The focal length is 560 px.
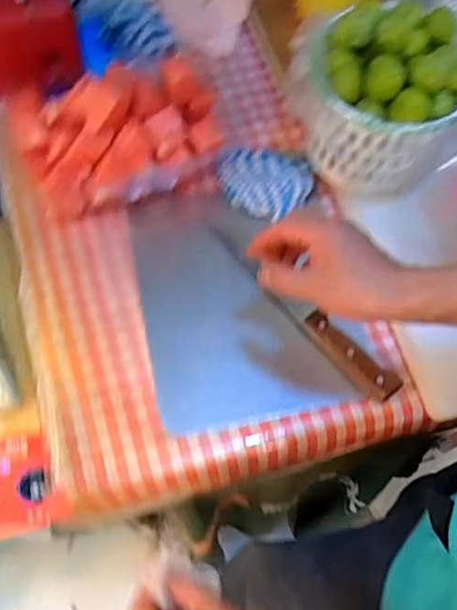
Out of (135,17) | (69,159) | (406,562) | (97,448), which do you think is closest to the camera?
(406,562)

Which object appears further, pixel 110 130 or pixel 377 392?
pixel 110 130

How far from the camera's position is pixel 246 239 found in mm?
683

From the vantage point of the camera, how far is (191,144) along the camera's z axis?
66.5 centimetres

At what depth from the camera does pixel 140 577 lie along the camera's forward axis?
1234 millimetres

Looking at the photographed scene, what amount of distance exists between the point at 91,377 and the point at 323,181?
1.186ft

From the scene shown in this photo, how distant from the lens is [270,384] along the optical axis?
600mm

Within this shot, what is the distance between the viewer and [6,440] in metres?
0.74

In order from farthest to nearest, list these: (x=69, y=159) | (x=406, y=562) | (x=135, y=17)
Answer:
(x=135, y=17)
(x=69, y=159)
(x=406, y=562)

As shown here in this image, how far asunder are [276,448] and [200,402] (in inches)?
3.76

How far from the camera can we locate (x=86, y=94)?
25.38 inches

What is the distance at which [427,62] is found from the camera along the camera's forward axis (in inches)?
22.49

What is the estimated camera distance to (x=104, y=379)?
602mm

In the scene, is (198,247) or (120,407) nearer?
(120,407)

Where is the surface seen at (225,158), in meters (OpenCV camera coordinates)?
(-0.004, -0.177, 0.714)

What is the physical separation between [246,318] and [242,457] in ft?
0.50

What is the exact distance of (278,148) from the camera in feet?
2.44

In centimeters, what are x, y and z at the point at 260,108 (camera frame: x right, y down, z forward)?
(4.2, -25.5, 77.2)

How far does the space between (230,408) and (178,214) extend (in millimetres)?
254

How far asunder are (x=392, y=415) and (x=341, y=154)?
291 millimetres

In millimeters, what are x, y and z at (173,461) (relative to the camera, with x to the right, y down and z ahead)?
(-57, 163, 562)

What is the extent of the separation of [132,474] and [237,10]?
670 millimetres
